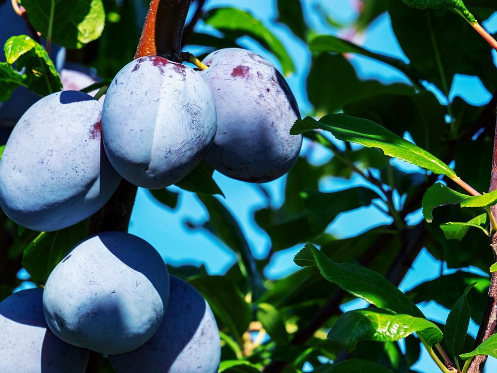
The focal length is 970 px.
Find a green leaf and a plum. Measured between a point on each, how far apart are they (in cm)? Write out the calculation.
Green leaf: at (374, 139), depth ≈ 37.6 cm
Plum: at (157, 121), depth ≈ 35.8 cm
Offset across the image ≈ 8.3 cm
Depth offset = 37.6 − 35.8 = 1.8 cm
Straight-line distance = √(offset across the image² + depth offset²) = √(8.3² + 1.8²) = 8.5 cm
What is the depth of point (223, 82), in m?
0.390
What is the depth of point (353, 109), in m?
0.527
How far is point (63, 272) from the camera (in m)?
0.369
